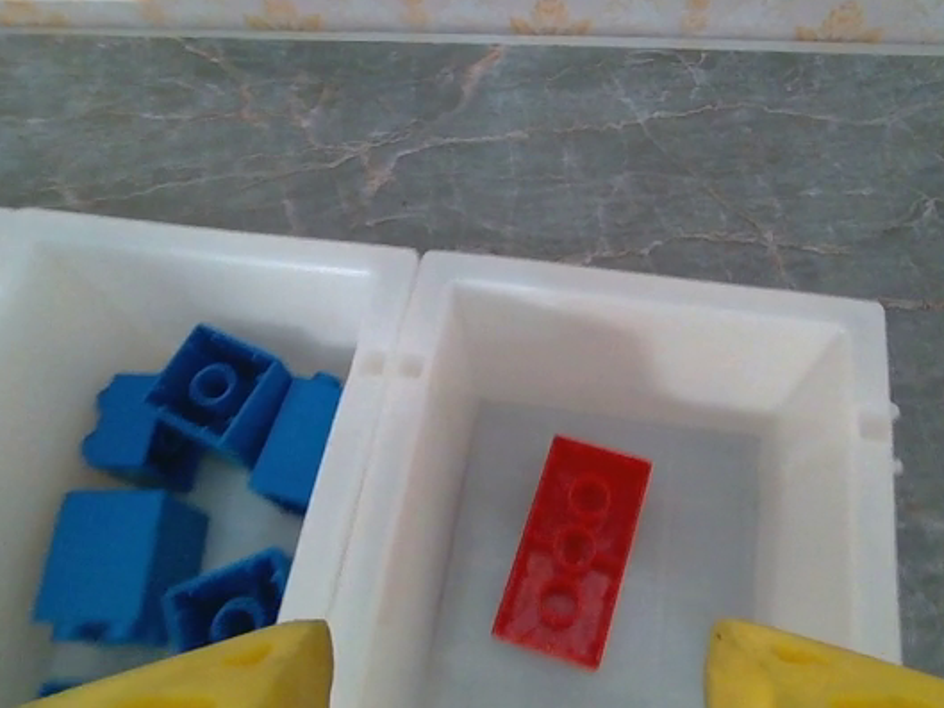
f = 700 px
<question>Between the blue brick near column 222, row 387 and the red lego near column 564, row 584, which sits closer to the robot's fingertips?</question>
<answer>red lego</answer>
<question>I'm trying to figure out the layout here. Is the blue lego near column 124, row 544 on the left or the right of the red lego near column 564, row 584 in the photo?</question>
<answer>left</answer>
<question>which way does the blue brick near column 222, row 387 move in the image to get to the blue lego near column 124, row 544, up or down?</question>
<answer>down</answer>
